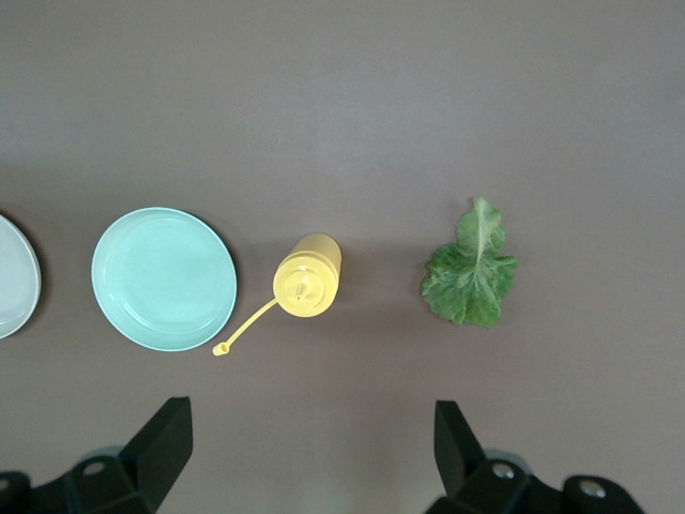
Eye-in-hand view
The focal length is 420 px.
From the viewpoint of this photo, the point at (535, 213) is 53.6 centimeters away.
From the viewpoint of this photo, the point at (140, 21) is 51.4 centimeters away.
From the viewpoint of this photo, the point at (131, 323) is 57.7 centimeters away.
